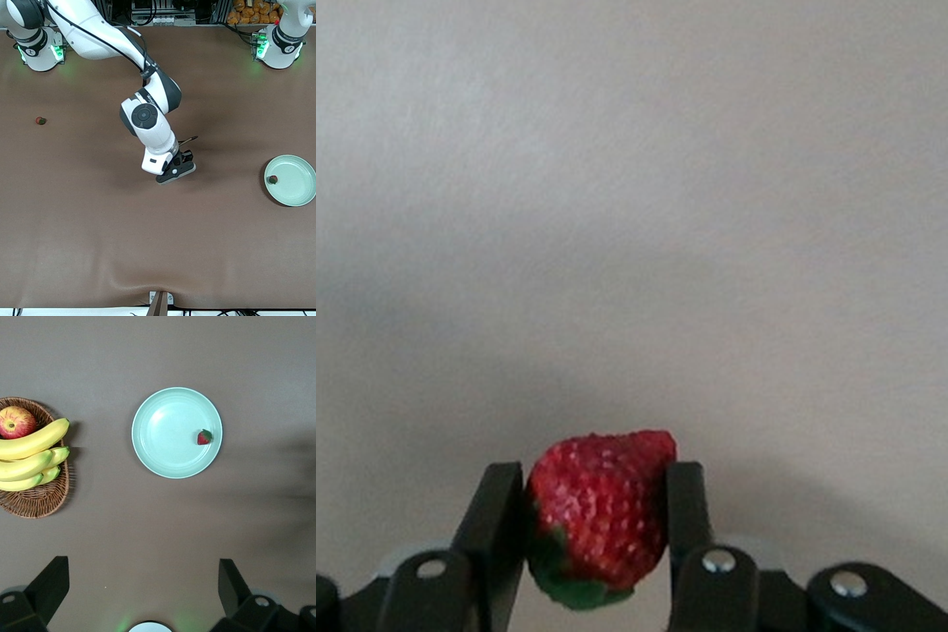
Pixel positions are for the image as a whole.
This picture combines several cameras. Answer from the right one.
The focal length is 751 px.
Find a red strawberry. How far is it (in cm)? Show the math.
Pixel: (597, 511)
Edges: (600, 435), (600, 606)
Size in the image = 606 − 435 = 171 px
Actual size ≈ 3.2 cm
Distance = focal length × actual size ÷ size in the image = 751 × 3.2 ÷ 171 = 14.1 cm
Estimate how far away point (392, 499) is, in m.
0.237
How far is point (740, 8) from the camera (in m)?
0.227
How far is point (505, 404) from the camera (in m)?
0.232
